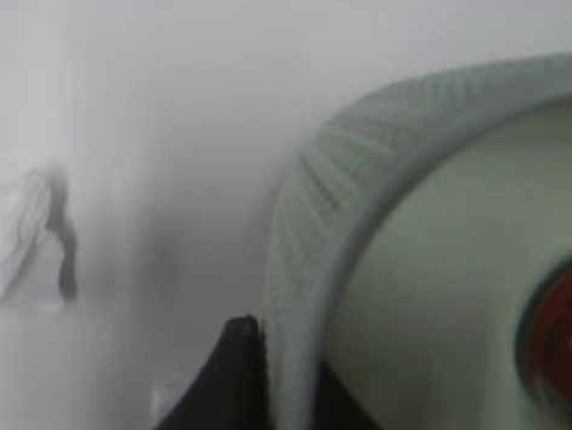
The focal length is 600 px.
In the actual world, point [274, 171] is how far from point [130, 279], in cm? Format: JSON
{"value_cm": 7}
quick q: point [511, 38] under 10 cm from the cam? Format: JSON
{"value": false}
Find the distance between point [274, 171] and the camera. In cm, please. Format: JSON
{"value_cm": 23}
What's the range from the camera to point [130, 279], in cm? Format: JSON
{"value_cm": 22}
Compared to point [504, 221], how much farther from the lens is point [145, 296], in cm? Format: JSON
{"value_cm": 4}
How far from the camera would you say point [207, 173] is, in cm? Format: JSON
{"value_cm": 22}
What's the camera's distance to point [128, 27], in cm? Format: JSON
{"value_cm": 21}
